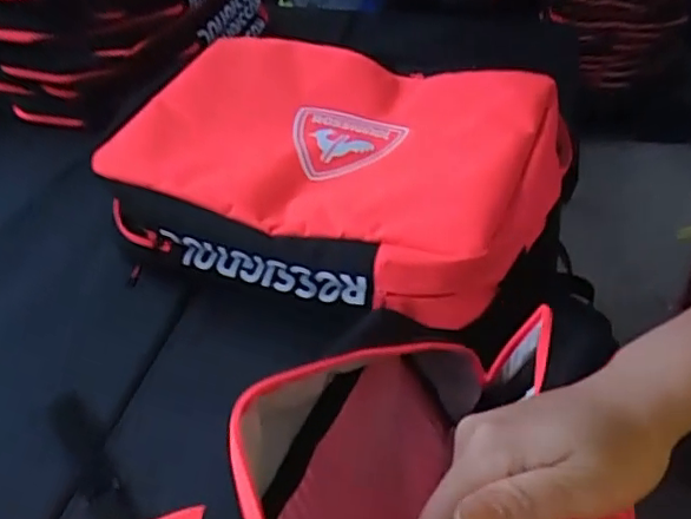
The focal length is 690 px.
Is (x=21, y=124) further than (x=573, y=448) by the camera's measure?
Yes

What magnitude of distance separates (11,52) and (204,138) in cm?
44.6

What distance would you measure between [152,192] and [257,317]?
177 millimetres

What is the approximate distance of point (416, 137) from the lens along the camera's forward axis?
2.750 feet

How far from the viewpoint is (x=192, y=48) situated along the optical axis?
1084 millimetres

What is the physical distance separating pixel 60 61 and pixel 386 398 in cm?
84.6

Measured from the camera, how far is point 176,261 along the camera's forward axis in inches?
33.02

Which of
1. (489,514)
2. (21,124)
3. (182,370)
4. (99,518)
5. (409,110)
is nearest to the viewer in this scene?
(489,514)

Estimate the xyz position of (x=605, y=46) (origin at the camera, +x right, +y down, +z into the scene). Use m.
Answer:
(0.815, -0.667, 2.164)

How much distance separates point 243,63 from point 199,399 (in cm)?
46.3

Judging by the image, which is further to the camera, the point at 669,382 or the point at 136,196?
the point at 136,196

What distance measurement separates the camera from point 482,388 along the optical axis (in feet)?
1.652

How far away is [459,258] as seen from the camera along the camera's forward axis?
2.140 ft

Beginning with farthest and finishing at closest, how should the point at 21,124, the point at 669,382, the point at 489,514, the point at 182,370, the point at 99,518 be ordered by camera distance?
1. the point at 21,124
2. the point at 182,370
3. the point at 99,518
4. the point at 669,382
5. the point at 489,514

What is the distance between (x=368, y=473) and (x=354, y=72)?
68.4 centimetres

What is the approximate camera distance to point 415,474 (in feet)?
1.315

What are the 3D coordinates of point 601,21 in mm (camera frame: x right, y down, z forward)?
(787, -729, 2121)

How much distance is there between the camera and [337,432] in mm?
361

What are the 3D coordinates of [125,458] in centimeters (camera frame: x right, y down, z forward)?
(-21.0, 19.0, 66.6)

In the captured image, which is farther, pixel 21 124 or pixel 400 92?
pixel 21 124

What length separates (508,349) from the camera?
1.663ft

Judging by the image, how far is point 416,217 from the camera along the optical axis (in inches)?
27.75

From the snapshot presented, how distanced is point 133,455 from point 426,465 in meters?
0.360
